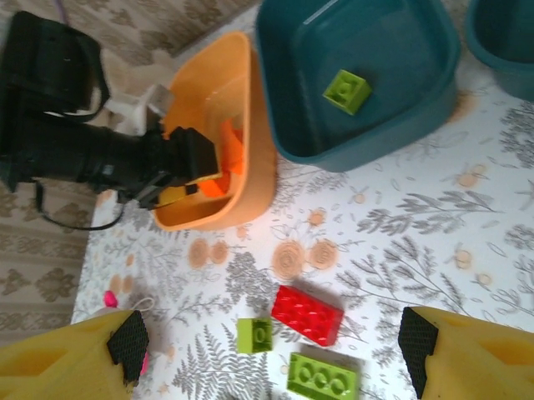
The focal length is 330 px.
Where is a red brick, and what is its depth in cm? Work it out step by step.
Position in the image: (307, 315)
Edges: (275, 301), (338, 331)
Span in pixels = √((338 - 275)² + (331 - 301)²) = 70 px
Physical span ≈ 6.5 cm
Distance from the camera = focal length · physical span / span in pixels = 330 · 6.5 / 70 = 30.6 cm
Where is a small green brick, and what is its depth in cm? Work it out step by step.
Position in the image: (254, 335)
Edges: (253, 318), (255, 352)
Span in pixels = √((255 - 253)² + (352 - 318)²) = 34 px
Physical span ≈ 3.2 cm
Distance from the camera = focal length · physical span / span in pixels = 330 · 3.2 / 34 = 31.1 cm
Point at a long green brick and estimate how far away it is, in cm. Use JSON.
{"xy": [322, 377], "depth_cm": 27.7}
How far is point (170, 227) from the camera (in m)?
0.375
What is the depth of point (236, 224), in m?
0.390
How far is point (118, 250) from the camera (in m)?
0.570
